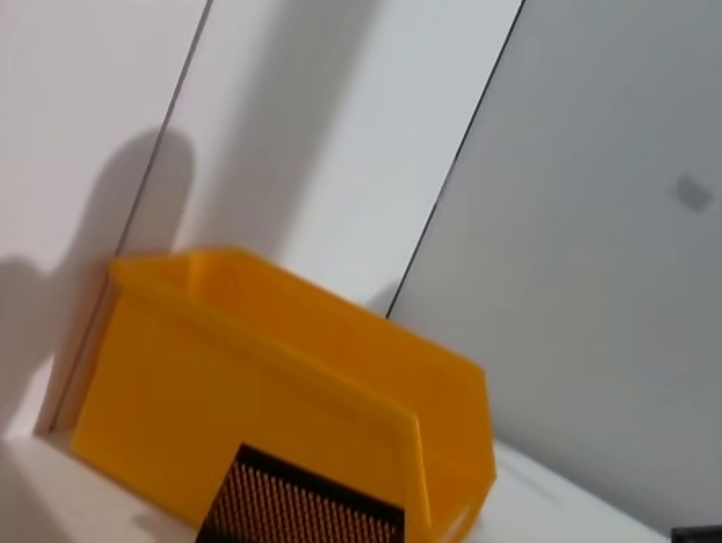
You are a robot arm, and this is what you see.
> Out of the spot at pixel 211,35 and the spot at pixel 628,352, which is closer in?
the spot at pixel 211,35
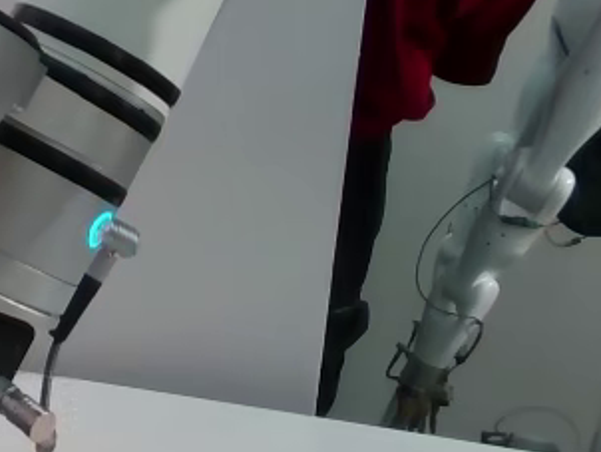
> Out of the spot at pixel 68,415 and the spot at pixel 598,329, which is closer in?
the spot at pixel 68,415
